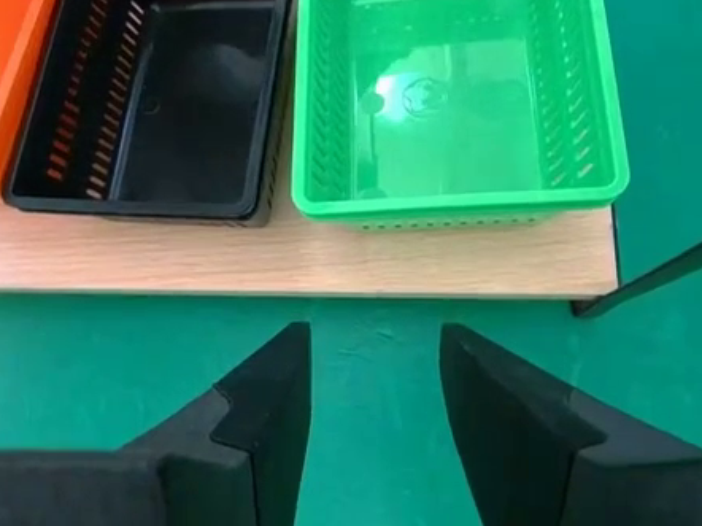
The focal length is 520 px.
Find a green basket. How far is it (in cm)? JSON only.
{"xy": [458, 118], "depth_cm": 24.3}
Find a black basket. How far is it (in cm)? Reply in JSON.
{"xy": [151, 142], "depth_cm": 27.8}
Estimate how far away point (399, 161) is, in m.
0.243
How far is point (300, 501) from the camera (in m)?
0.258
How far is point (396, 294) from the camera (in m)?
0.239
